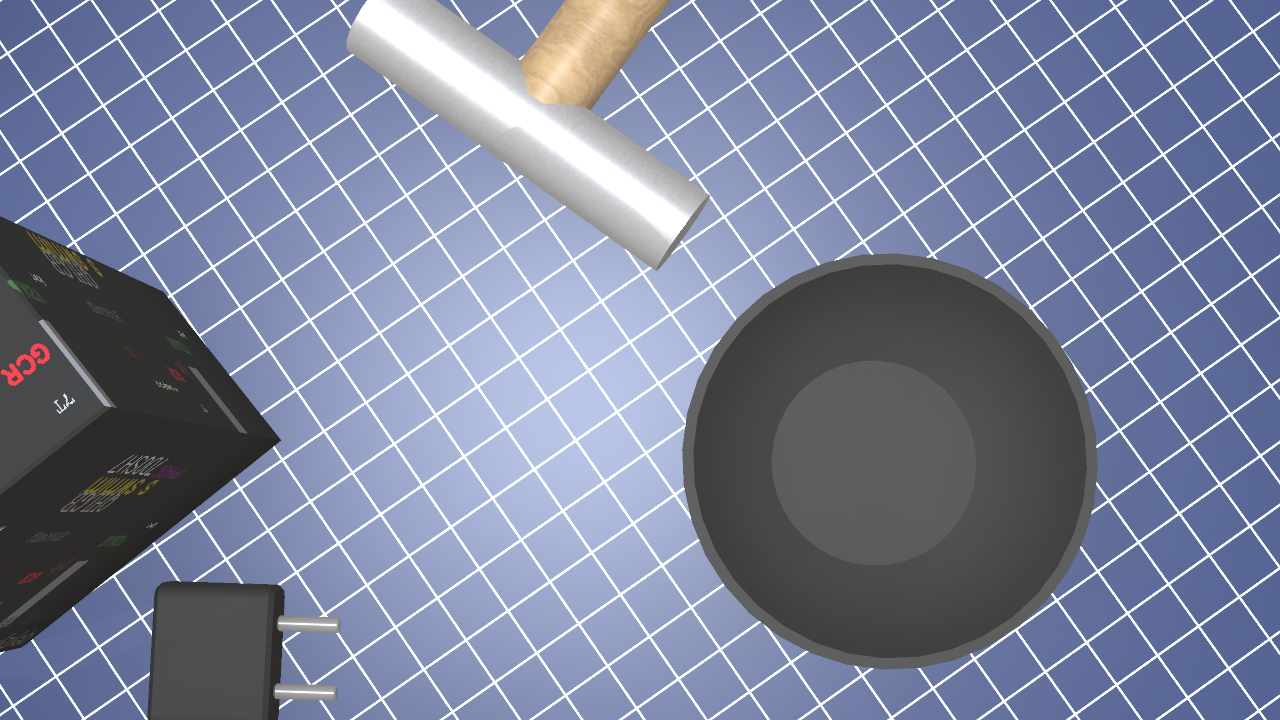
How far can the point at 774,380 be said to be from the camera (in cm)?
49.6

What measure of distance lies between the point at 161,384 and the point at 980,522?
232 mm

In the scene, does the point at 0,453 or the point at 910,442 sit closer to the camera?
the point at 0,453

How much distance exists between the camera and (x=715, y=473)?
48.3 centimetres

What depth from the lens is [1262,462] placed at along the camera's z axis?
0.504 m

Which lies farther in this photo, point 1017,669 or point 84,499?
point 1017,669

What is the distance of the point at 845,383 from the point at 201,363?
182mm

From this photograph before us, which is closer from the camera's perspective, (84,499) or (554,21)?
(84,499)

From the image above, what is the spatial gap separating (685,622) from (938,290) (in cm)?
11.9

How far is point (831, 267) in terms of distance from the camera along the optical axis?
1.552 ft

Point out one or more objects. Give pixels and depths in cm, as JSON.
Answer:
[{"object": "charger", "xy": [224, 652], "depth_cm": 48.1}]

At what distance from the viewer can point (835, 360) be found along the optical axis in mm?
501

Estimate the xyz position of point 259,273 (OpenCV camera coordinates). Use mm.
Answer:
(-112, -25, 508)

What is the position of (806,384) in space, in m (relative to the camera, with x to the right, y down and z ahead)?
(0.048, 0.007, 0.502)

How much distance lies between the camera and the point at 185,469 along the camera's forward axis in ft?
1.452

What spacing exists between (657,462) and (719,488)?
0.027m

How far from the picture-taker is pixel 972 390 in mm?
498

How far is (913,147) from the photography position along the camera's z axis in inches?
20.16
